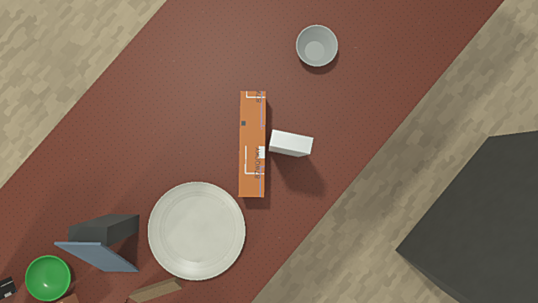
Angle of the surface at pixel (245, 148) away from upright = 90°
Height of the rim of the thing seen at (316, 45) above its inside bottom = 4.2 centimetres
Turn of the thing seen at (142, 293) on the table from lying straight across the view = 18°
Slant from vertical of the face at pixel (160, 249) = 64°
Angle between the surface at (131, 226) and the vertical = 0°
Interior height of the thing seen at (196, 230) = 1.9 centimetres
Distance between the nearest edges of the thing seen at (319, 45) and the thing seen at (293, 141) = 19.9 centimetres
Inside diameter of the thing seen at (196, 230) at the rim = 24.3 centimetres
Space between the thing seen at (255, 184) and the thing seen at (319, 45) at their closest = 12.9 centimetres
